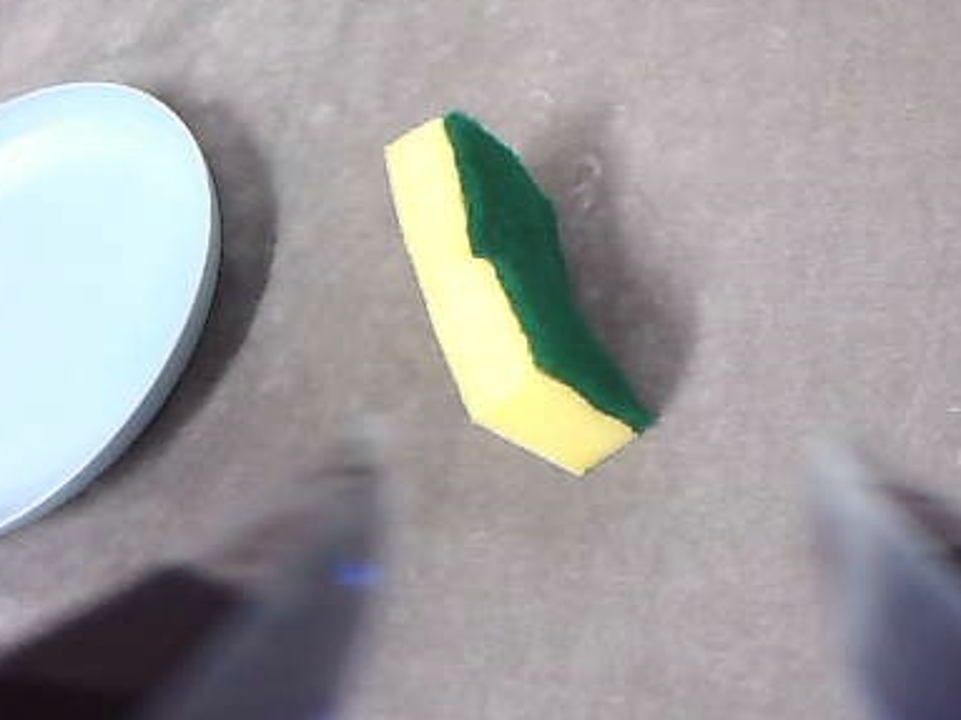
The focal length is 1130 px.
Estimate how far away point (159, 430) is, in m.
0.421
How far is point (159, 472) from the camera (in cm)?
41.2
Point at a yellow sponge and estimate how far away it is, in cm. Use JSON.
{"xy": [505, 289], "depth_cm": 31.8}
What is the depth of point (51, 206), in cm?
48.3
